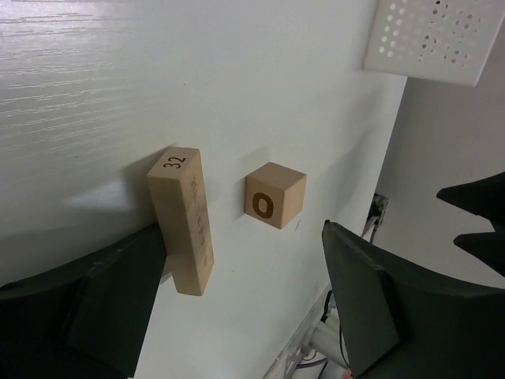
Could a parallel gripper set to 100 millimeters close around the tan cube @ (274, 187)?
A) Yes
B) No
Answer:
A
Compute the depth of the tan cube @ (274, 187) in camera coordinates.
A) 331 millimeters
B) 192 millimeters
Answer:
B
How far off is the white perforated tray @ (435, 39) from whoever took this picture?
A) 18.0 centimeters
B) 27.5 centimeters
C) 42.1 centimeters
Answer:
B
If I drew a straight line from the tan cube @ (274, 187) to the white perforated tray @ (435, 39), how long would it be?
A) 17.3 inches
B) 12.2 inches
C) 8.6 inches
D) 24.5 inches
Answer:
C
